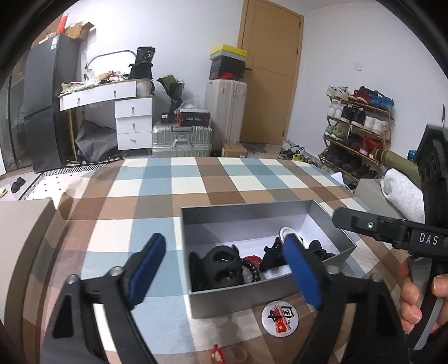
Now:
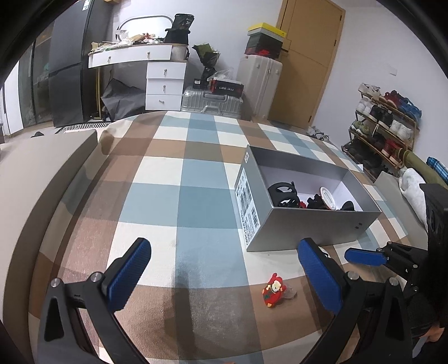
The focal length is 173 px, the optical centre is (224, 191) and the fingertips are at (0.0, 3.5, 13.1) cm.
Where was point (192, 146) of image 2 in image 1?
[143, 201]
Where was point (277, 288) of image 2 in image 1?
[218, 359]
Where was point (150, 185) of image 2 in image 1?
[102, 253]
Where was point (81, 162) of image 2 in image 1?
[42, 234]
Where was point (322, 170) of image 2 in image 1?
[283, 209]
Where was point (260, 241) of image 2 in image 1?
[202, 311]
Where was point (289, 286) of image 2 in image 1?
[238, 351]
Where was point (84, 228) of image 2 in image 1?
[53, 297]
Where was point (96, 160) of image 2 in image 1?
[56, 228]
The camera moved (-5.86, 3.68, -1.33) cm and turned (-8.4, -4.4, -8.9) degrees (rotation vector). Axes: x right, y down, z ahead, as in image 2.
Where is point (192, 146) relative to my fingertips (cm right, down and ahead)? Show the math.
Match in image 1: (143, 201)
Lens distortion: too large to triangulate
Depth by eye ~ 29.5 cm
Right of the camera ~ -5.7 cm
Down from the camera ~ -8.1 cm
From the fingertips = (right, down, depth) - fingertips = (-5.7, -8.1, 29.5) - (0.0, 3.5, 13.1) = (-5.7, -11.6, 16.4) cm
Would the fingertips close on that exact spot? no
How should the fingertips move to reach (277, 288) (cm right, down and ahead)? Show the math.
Match in image 1: (218, 359)
Lens distortion: too large to triangulate
Depth by eye ~ 11.9 cm
Right of the camera ~ 4.3 cm
Down from the camera ~ 7.8 cm
From the fingertips = (right, down, depth) - fingertips = (4.3, 7.8, 11.9) - (0.0, 3.5, 13.1) = (4.3, 4.3, -1.2) cm
Would the fingertips close on that exact spot? no
